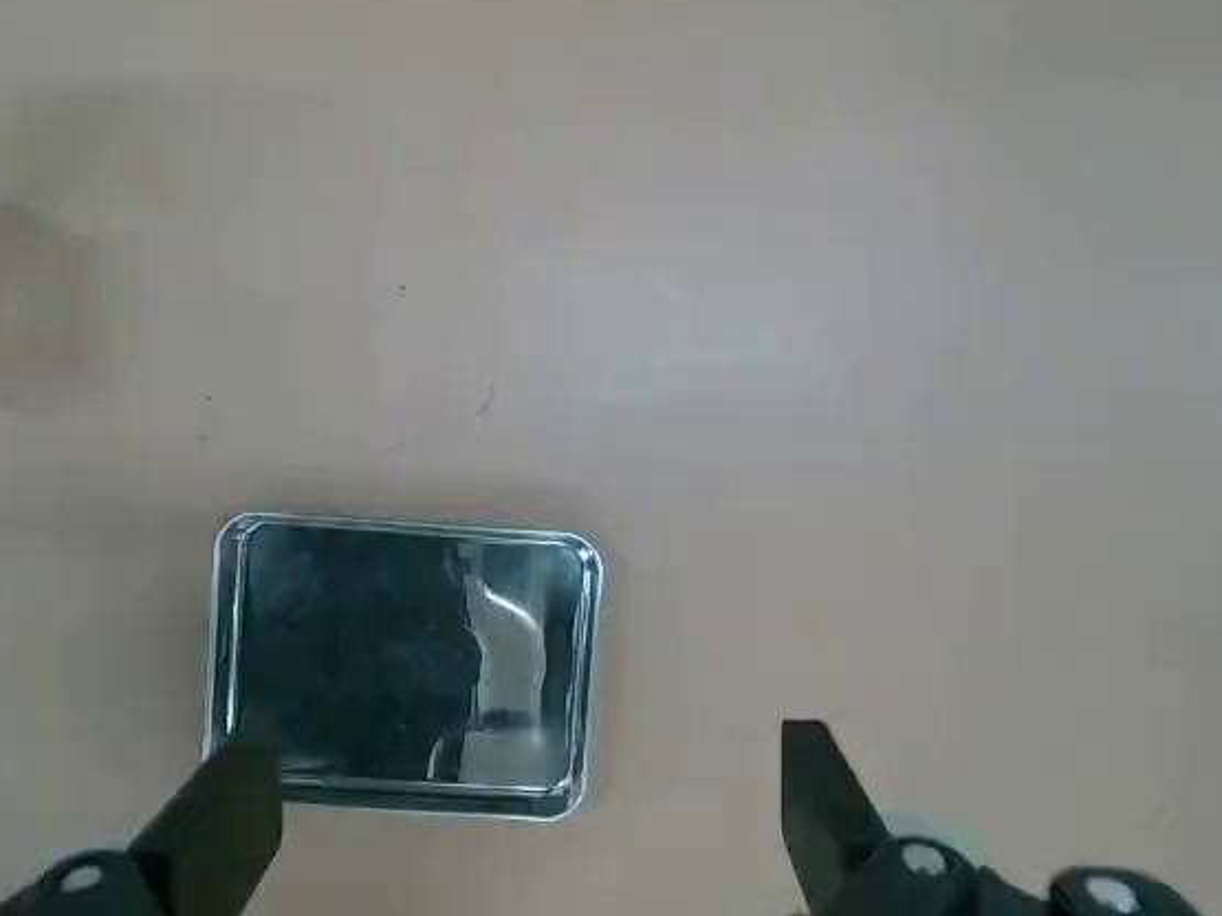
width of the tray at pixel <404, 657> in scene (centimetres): 26.4
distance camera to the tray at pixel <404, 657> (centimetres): 59.3
